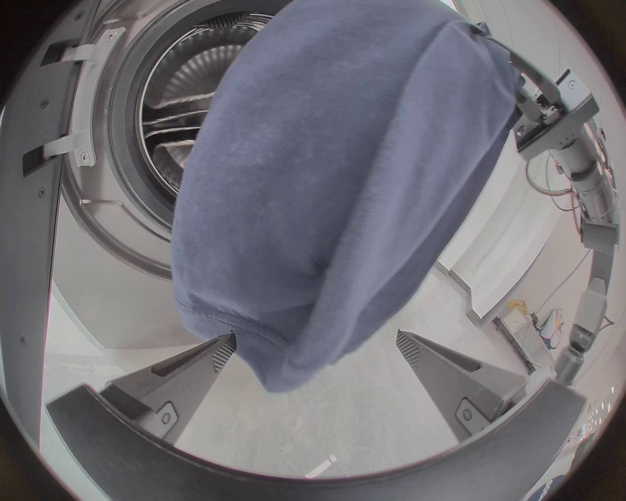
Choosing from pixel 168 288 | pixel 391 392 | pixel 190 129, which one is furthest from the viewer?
pixel 391 392

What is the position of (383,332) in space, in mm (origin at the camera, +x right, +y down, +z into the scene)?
(297, 351, 643)

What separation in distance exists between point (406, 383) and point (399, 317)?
356 mm

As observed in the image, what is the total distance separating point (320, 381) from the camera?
0.390 metres

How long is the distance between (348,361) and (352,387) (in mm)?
85

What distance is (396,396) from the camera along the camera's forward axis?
16.18 inches

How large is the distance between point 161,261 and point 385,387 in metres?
0.664

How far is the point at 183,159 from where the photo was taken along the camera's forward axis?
1.043 feet

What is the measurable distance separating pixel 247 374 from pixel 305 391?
0.152 meters

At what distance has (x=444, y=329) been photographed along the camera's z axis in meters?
0.869

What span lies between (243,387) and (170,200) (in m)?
0.399

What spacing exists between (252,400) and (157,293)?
30.4cm

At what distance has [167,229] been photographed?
15.5 centimetres

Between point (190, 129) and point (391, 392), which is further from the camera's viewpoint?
point (391, 392)

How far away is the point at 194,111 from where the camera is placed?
0.853ft

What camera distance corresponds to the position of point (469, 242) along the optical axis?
5.374 ft

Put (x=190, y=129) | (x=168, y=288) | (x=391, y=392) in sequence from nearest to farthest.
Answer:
(x=168, y=288) < (x=190, y=129) < (x=391, y=392)

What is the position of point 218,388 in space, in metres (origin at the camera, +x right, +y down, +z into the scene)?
(-0.207, 0.304, 0.277)

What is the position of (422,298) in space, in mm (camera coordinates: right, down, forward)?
(789, 354, 1069)

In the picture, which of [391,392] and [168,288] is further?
[391,392]

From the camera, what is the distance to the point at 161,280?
0.181 metres

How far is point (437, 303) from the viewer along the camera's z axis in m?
1.126
